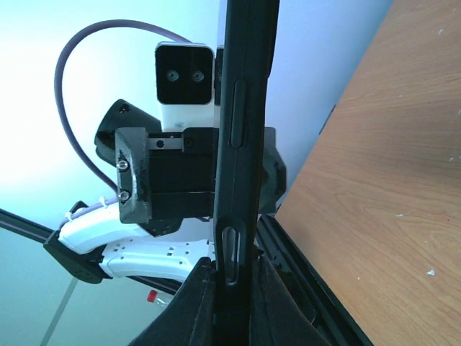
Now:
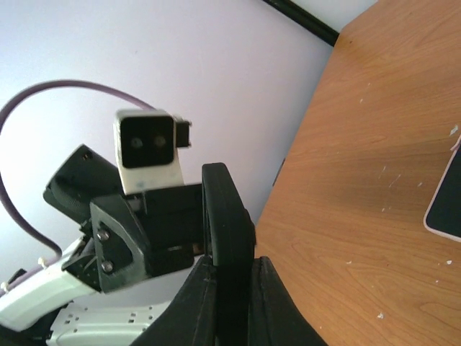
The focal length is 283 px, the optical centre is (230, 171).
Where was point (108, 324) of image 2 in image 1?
[148, 252]
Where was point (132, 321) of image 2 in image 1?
[170, 254]
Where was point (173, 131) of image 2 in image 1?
moved
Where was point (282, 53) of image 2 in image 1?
out of view
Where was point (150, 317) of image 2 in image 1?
[187, 252]
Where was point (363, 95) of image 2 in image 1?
[444, 24]
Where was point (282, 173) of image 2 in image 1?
[330, 120]
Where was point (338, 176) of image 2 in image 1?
[398, 123]
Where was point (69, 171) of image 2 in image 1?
moved
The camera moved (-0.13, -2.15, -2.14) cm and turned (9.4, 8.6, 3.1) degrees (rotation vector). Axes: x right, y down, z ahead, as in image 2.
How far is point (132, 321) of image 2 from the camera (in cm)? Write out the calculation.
In image 1: (170, 254)
Lens distortion: small
Without the rotation = (170, 254) rotated by (-9.4, -8.6, -3.1) degrees = (124, 318)
Disparity in x = 124 - 132 = -8 px, too small to triangulate
Depth ≈ 42.2 cm
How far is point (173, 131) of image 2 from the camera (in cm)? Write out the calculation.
In image 1: it moved, so can't triangulate
Depth ≈ 22.2 cm
